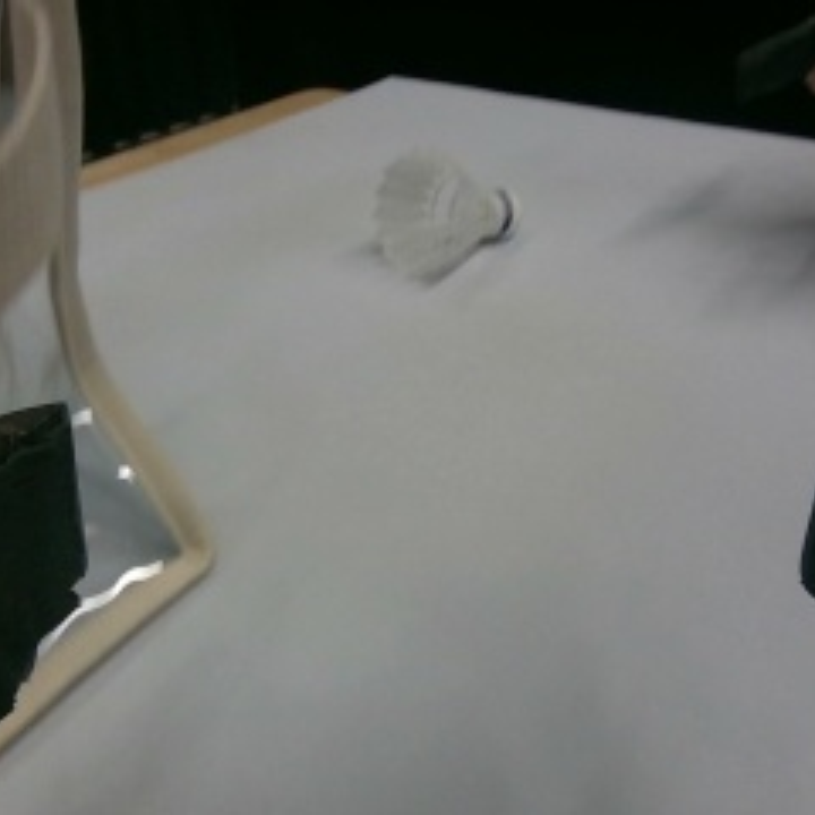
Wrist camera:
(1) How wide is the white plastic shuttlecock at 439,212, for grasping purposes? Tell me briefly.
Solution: 0.059 m
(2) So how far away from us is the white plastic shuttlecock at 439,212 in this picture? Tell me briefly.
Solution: Maybe 0.378 m.
